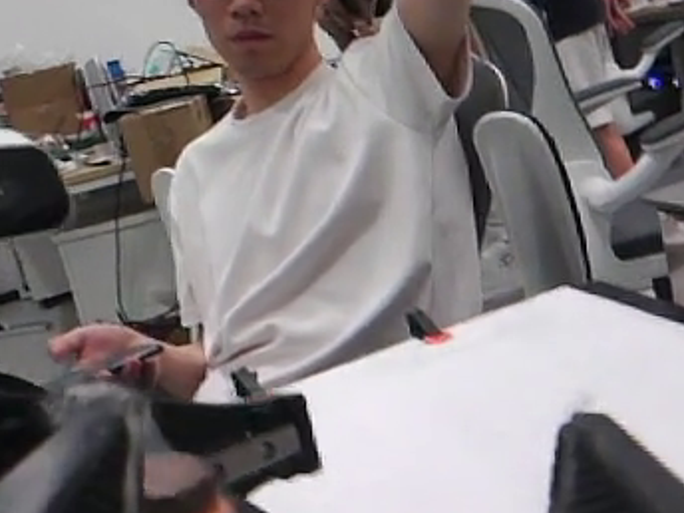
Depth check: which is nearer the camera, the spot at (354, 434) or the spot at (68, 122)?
the spot at (354, 434)
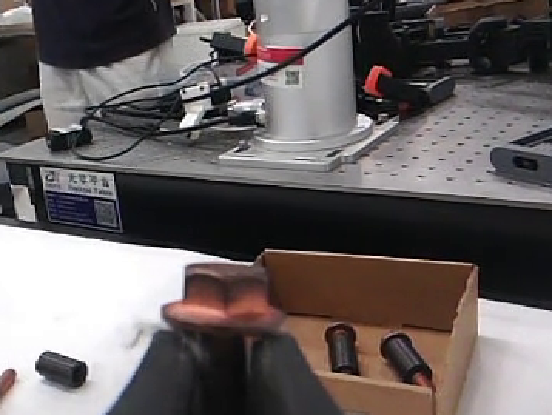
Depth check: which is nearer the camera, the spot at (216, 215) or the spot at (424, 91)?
the spot at (216, 215)
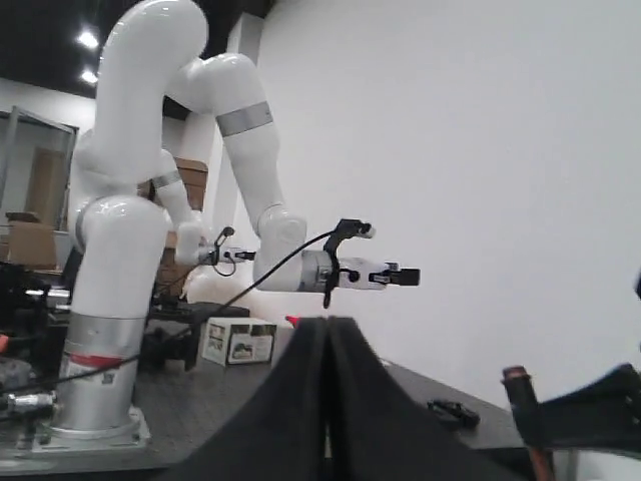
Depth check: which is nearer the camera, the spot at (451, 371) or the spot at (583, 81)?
the spot at (583, 81)
